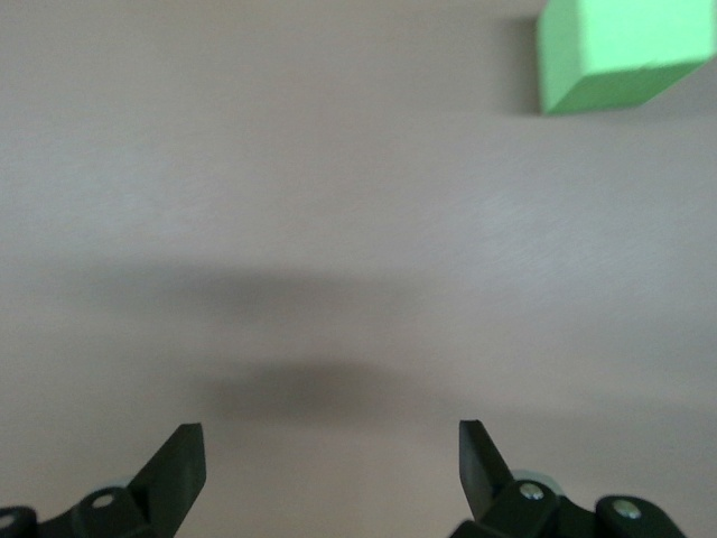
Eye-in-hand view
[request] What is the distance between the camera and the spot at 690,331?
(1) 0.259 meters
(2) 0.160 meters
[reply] 1
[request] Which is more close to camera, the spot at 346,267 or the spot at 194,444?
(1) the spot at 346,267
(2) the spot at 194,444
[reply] 2
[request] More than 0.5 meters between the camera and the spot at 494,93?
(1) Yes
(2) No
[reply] 2
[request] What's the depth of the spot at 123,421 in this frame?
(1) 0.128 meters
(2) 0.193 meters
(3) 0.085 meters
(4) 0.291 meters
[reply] 4
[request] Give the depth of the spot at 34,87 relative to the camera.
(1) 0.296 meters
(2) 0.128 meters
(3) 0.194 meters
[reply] 1
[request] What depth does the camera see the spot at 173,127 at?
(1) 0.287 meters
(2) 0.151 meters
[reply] 1
